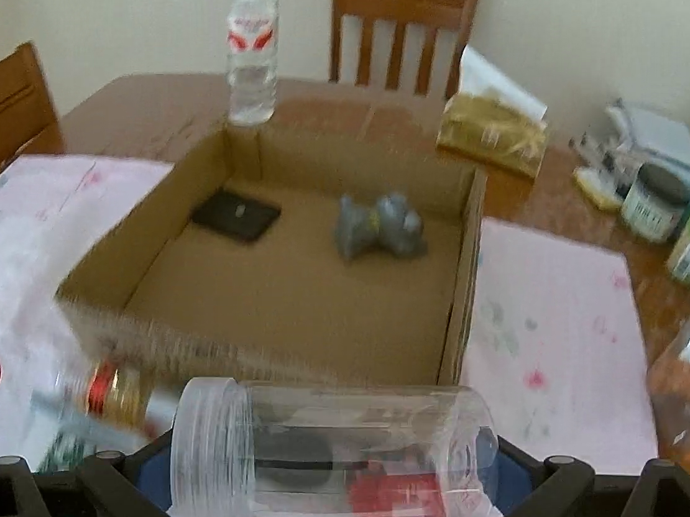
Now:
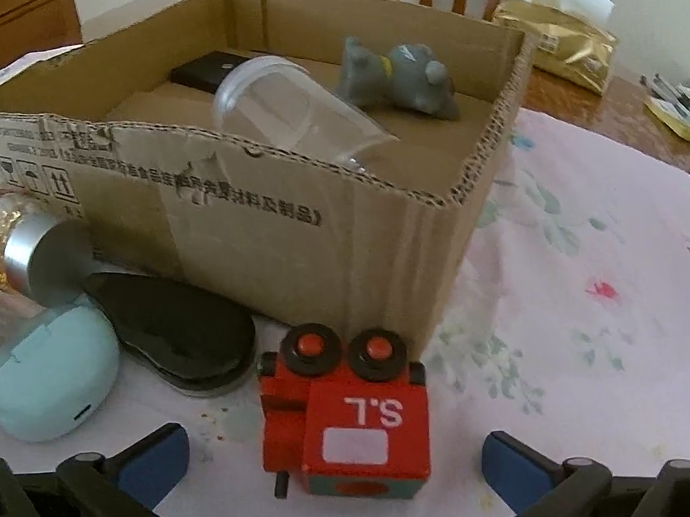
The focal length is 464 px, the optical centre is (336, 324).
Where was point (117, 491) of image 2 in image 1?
on the gripper
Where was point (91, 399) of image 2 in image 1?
hidden
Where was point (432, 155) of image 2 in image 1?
[414, 294]
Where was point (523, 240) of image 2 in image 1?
[480, 352]
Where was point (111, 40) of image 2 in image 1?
[149, 204]
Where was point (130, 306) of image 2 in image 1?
hidden
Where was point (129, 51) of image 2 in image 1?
[161, 208]
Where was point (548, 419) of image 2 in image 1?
hidden
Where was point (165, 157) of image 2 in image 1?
[278, 372]
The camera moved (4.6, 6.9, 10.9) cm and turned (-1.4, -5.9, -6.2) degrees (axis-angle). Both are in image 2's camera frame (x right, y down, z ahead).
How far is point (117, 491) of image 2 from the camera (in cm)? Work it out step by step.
Same point in image 1: it moves with the camera, so can't triangulate
Depth ≈ 7.4 cm
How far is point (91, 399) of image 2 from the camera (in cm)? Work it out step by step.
Same point in image 1: hidden, so can't triangulate
Depth ≈ 14.6 cm
